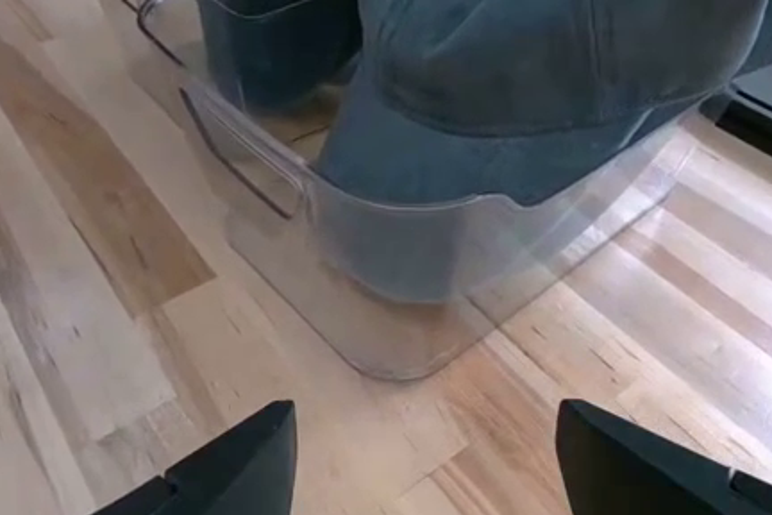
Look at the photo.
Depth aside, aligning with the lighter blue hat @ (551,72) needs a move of 5 centimeters to the right and 7 centimeters up.
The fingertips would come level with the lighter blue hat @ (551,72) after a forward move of 12 centimeters.
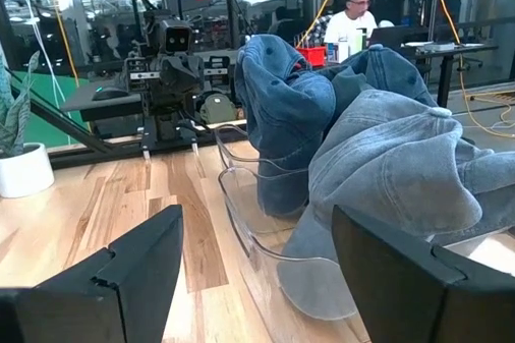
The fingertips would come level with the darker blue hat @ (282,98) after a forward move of 27 centimeters.
